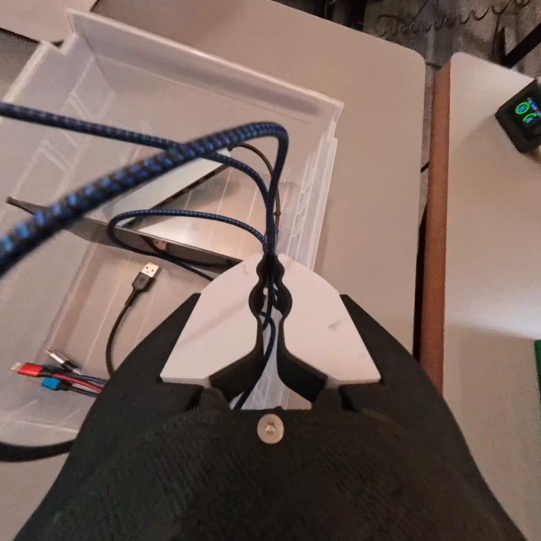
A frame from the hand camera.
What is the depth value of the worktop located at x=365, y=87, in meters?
0.324 meters.

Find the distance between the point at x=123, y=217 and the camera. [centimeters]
18.9 centimeters.

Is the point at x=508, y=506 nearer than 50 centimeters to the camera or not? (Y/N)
Y.

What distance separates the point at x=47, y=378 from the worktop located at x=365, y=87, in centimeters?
49.5 centimeters.

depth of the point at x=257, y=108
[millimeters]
199 millimeters.

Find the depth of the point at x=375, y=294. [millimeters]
263 millimeters.

